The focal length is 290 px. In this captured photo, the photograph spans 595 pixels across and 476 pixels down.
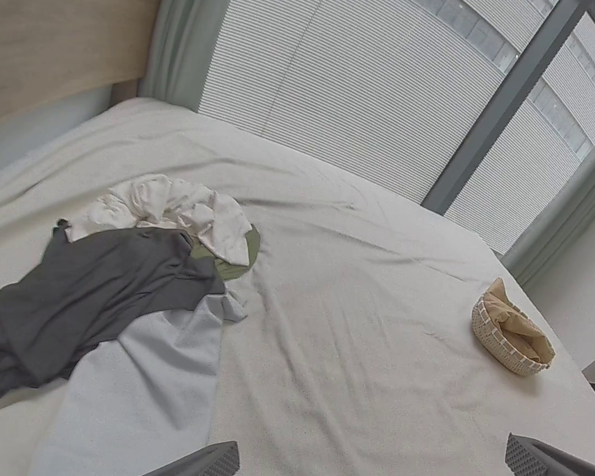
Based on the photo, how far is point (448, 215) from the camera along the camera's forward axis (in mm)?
1560

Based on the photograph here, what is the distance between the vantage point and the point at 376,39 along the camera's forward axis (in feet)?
3.954

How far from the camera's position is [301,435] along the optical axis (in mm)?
301

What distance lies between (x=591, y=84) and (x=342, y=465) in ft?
7.392

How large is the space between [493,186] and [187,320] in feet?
5.751

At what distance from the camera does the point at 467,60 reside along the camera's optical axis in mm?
1226

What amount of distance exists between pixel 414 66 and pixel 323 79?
0.445 m

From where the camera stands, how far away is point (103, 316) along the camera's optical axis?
0.308m

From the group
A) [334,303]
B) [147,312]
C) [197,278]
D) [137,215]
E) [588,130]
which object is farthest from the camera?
[588,130]

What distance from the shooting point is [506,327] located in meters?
0.531

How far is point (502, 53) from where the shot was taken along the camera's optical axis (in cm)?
118.0

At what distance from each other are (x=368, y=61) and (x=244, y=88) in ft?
1.888

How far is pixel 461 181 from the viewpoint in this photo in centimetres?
143.9

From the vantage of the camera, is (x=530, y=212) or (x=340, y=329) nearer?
(x=340, y=329)

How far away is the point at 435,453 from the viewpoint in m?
0.312

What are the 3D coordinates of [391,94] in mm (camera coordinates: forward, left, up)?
(1331, -426, 729)

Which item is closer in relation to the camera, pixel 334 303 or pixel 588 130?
pixel 334 303

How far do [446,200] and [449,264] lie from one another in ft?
2.338

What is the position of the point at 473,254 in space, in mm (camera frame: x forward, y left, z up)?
(1189, -828, -51)

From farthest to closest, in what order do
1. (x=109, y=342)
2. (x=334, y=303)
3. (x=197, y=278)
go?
(x=334, y=303) > (x=197, y=278) > (x=109, y=342)

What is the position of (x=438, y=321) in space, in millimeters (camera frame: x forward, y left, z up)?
(604, -336, -194)

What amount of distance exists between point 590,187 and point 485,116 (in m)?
0.900

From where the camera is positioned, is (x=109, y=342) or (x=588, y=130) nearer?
(x=109, y=342)
